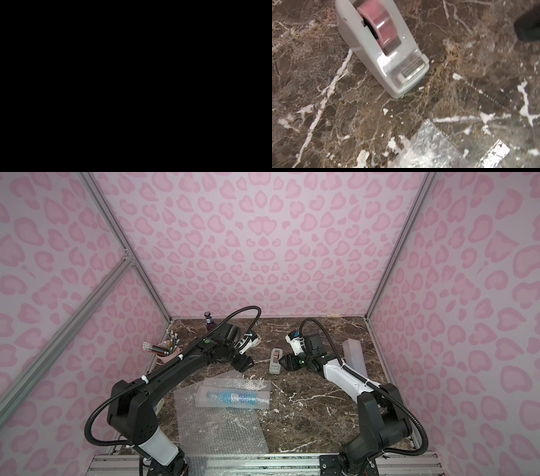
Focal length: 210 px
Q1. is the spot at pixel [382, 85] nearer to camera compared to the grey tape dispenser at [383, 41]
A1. No

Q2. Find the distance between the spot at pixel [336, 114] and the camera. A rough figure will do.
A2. 0.24 metres

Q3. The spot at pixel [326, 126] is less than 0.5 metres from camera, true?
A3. Yes

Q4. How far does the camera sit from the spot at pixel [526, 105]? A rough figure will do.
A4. 0.28 metres

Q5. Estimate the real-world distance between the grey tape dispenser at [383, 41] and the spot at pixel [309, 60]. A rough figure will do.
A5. 0.10 metres

